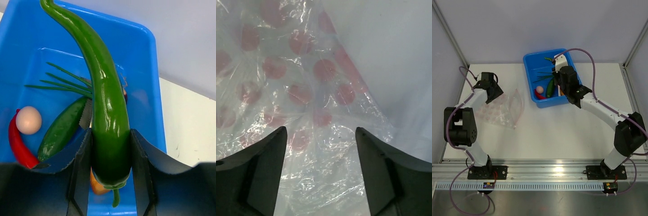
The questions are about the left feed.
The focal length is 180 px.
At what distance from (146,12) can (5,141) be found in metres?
0.394

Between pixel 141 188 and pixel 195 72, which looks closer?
pixel 141 188

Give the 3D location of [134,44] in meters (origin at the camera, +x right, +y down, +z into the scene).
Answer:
(0.065, -0.155, 0.432)

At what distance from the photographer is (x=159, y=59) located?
490 mm

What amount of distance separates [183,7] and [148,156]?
14.96 inches

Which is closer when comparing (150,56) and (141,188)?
(141,188)

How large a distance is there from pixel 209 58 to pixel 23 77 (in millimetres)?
455

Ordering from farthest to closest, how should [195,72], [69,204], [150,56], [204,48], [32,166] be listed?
[195,72]
[204,48]
[150,56]
[32,166]
[69,204]

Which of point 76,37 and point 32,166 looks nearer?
point 76,37

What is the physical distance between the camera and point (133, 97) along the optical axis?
16.16 inches

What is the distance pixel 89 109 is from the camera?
1.164 ft

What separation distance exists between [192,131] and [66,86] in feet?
1.167

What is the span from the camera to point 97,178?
0.424ft

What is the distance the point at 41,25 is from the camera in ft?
1.306

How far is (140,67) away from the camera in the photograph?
410mm

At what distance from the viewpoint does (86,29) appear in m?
0.144

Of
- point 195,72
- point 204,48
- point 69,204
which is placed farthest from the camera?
point 195,72

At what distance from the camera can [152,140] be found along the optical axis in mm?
313

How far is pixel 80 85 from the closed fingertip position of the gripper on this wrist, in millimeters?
259

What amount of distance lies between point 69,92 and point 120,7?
224mm

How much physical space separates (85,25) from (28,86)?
0.967 ft

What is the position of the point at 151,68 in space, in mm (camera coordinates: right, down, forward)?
(90, -83, 367)

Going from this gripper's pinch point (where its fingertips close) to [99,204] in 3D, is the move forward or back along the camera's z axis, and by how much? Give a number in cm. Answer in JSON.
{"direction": "forward", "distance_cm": 9.0}

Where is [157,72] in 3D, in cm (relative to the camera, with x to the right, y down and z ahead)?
(10.3, -7.4, 36.2)

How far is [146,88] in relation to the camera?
367 mm

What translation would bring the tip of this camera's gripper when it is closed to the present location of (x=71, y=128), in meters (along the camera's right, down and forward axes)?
(-0.074, 0.018, 0.200)

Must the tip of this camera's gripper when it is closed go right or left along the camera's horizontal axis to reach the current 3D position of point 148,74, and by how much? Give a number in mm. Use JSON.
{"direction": "right", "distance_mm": 83}
